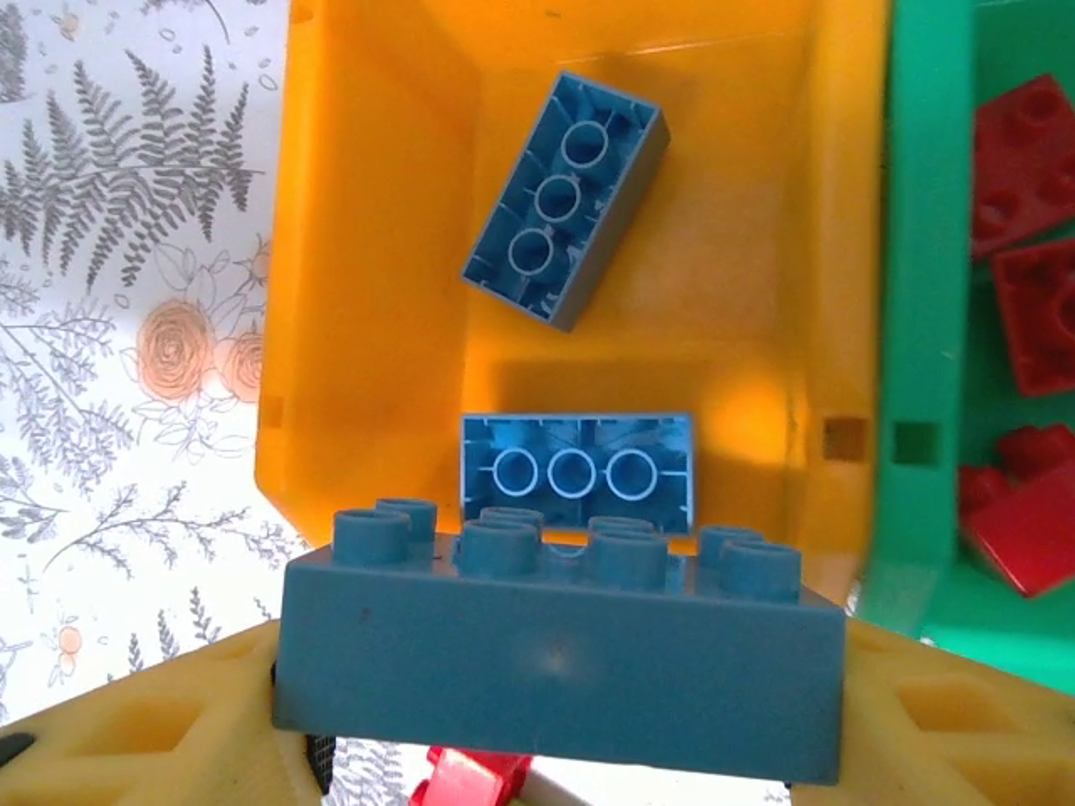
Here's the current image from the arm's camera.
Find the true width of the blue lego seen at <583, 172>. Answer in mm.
36
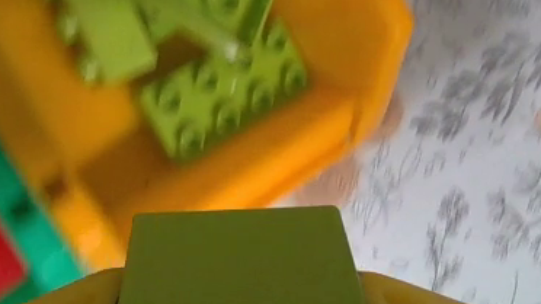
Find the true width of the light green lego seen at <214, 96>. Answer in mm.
29
